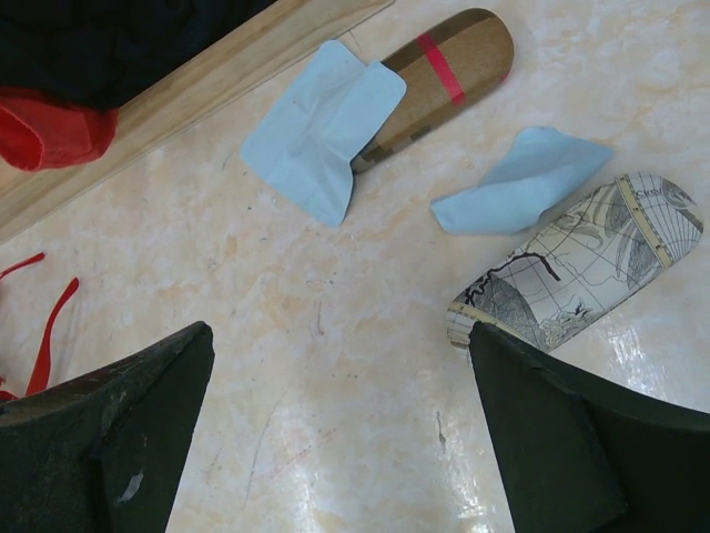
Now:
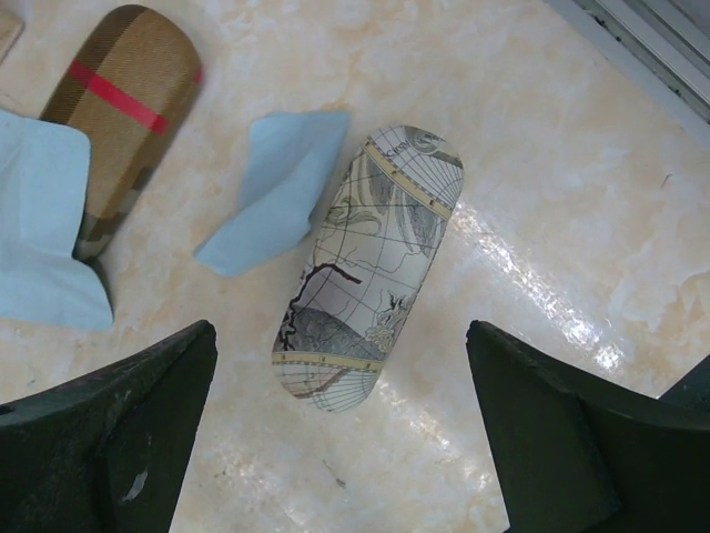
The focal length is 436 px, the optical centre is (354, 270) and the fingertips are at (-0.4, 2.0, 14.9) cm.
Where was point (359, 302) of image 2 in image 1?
[550, 295]
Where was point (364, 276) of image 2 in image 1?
[565, 277]
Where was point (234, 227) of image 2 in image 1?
[477, 194]
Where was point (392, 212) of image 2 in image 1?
[617, 239]
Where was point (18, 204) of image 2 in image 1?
[334, 113]
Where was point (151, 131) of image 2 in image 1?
[450, 101]
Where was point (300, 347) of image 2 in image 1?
[480, 306]
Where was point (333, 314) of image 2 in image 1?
[522, 294]
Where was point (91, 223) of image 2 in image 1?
[372, 147]
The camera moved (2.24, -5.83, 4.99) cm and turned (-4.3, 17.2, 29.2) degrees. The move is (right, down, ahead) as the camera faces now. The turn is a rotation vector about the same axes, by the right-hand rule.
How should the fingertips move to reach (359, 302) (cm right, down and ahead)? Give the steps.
Same point in image 1: (550, 295)
Lens distortion: small
With the camera's turn undone = (550, 295) rotated by (4.3, -17.2, -29.2) degrees = (394, 203)
Shift in y = 203 − 302 = -99 px
Pixels from centre = 203 − 270 = -67 px
Depth = (focal length × move down − pixels from centre × move ahead) ÷ shift = (436 × (-5.83) − (-67) × 4.99) ÷ (-99) = (-2541.88 − (-334.33)) ÷ (-99) = -2207.55 ÷ (-99) = 22.3 cm
Right of the camera = (x − centre x) × depth ÷ focal length = (359 − 354) × 22.3 ÷ 436 = 0.3 cm
Down from the camera = (y − centre y) × depth ÷ focal length = (302 − 270) × 22.3 ÷ 436 = 1.6 cm
From the fingertips = (right, down, depth) − fingertips = (0.3, 1.6, 22.3) − (-0.4, 2.0, 14.9) = (0.7, -0.4, 7.4) cm
If I closed now, would that point be between the fingertips? no
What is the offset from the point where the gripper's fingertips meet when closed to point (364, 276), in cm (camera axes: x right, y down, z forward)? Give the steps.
Same point in image 1: (565, 277)
Lens distortion: small
With the camera's turn undone = (565, 277) rotated by (4.3, -17.2, -29.2) degrees = (397, 181)
Shift in y = 181 − 276 = -95 px
Pixels from centre = 181 − 270 = -89 px
Depth = (focal length × move down − pixels from centre × move ahead) ÷ shift = (436 × (-5.83) − (-89) × 4.99) ÷ (-95) = (-2541.88 − (-444.11)) ÷ (-95) = -2097.77 ÷ (-95) = 22.1 cm
Right of the camera = (x − centre x) × depth ÷ focal length = (364 − 354) × 22.1 ÷ 436 = 0.5 cm
Down from the camera = (y − centre y) × depth ÷ focal length = (276 − 270) × 22.1 ÷ 436 = 0.3 cm
From the fingertips = (right, down, depth) − fingertips = (0.5, 0.3, 22.1) − (-0.4, 2.0, 14.9) = (0.9, -1.7, 7.2) cm
If I closed now, would that point be between the fingertips? no
